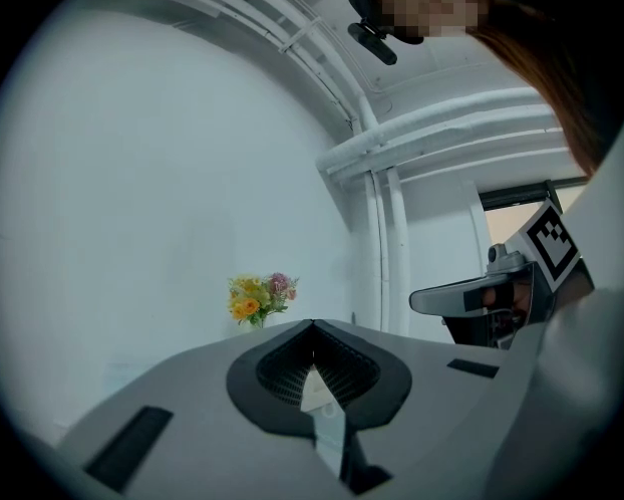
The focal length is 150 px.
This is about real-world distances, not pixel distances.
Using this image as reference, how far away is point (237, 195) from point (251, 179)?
0.127 metres

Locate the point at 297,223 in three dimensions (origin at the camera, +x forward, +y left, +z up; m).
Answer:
(0.909, 0.089, 0.162)

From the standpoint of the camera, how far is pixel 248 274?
2.076 ft

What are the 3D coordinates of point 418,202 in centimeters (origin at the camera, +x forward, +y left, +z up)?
(111.3, -91.9, 40.8)

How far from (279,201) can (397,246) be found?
807 mm

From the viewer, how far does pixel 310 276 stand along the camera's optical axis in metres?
0.938

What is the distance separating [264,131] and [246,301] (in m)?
0.979

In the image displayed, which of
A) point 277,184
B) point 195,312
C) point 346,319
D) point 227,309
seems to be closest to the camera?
point 195,312

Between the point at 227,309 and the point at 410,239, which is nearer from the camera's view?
the point at 227,309

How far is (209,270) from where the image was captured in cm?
50.9

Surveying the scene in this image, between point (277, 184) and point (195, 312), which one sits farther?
point (277, 184)

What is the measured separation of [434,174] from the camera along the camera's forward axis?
1044 mm

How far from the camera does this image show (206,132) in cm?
50.8

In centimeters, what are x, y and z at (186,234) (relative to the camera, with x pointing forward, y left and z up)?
(45.6, 45.9, 5.6)

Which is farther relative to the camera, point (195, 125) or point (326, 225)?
point (326, 225)

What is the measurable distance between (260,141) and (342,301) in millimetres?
1277

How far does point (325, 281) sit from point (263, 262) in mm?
505

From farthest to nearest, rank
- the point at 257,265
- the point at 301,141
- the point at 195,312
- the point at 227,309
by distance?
the point at 301,141 → the point at 257,265 → the point at 227,309 → the point at 195,312

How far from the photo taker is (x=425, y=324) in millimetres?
903

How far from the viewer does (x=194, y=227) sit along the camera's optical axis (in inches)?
18.93

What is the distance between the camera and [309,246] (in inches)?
38.09

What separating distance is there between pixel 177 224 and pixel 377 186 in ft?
4.244

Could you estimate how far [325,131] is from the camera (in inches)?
54.14
